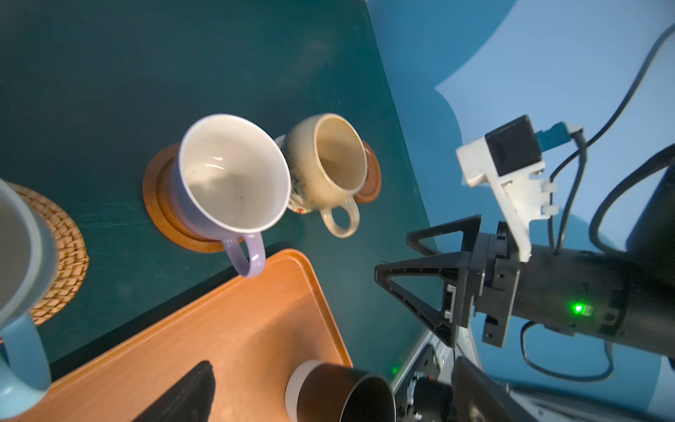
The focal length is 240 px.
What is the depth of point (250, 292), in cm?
26.5
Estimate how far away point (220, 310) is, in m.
0.243
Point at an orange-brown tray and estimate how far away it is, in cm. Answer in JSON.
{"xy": [258, 326], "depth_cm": 26.8}
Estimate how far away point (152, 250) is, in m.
0.213
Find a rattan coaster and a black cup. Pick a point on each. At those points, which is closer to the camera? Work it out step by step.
Rattan coaster: at (74, 260), depth ≈ 17.9 cm
Black cup: at (331, 393), depth ≈ 23.4 cm
Depths: 17.9 < 23.4
Answer: rattan coaster
